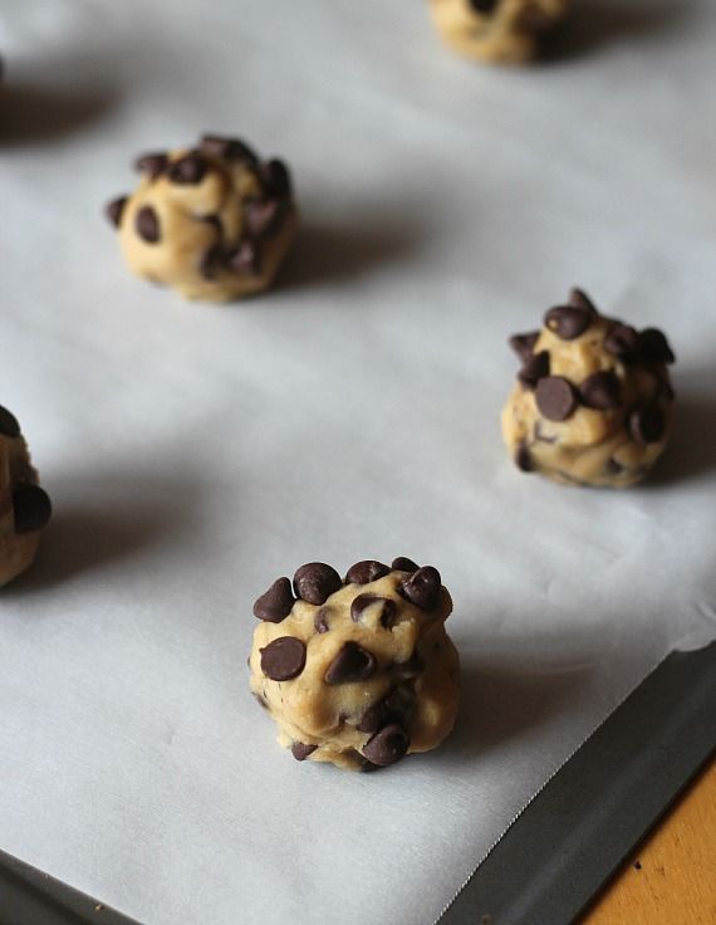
[request] How much is the width of the partial dough ball @ <357, 661>? Measure in m. Tell me briefly.
[reply] 0.041 metres or so.
[request] How far is the partial dough ball @ <357, 661> from me, looking through this camera? Measure in m. Tell me briefly.
[reply] Roughly 0.328 metres from the viewpoint.
